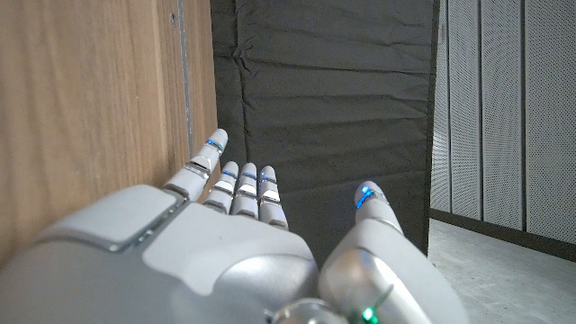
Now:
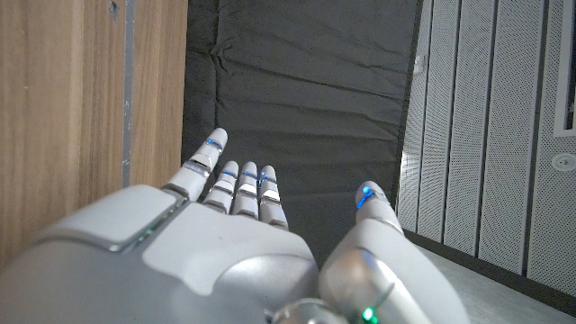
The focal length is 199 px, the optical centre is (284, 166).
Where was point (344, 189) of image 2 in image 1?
[374, 174]
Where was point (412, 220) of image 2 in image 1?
[446, 200]
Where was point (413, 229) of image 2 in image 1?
[447, 209]
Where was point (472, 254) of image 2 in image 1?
[519, 229]
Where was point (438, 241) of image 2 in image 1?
[478, 219]
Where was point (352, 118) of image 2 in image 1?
[377, 100]
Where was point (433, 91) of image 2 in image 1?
[456, 61]
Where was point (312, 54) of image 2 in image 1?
[331, 41]
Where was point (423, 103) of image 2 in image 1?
[446, 75]
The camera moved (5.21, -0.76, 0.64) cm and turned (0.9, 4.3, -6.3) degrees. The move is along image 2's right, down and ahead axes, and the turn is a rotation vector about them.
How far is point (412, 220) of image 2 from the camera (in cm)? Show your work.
Same point in image 1: (446, 200)
Lens distortion: small
Corrected for the turn = (446, 200) rotated by (-0.9, -4.3, 6.3) degrees = (419, 217)
Shift in x = 419 - 412 = 7 px, too small to triangulate
Depth by eye ≈ 157.4 cm
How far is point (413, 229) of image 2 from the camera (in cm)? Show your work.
Same point in image 1: (447, 209)
Lens distortion: small
Corrected for the turn = (447, 209) rotated by (-0.9, -4.3, 6.3) degrees = (419, 226)
Shift in x = 419 - 413 = 6 px, too small to triangulate
Depth by eye ≈ 156.5 cm
